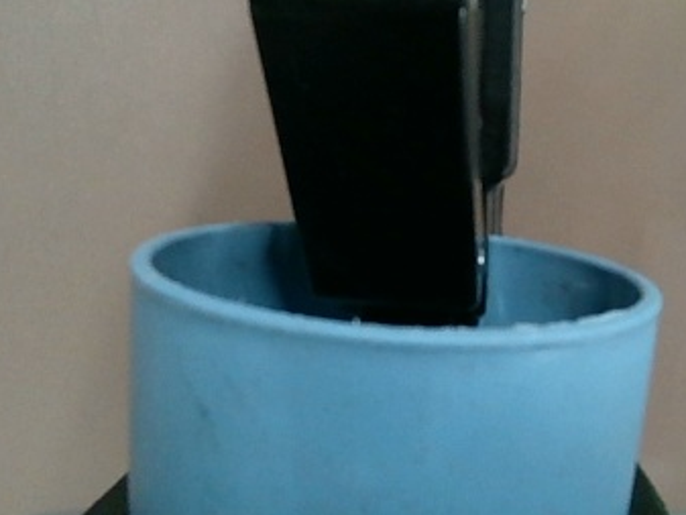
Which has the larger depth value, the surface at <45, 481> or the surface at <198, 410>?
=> The surface at <45, 481>.
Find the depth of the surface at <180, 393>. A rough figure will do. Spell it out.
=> Ten centimetres.
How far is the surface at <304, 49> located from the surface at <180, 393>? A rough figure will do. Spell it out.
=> Five centimetres.
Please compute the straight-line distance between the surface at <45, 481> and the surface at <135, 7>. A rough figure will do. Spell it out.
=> Thirty centimetres.
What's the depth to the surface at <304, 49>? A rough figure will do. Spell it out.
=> Eleven centimetres.
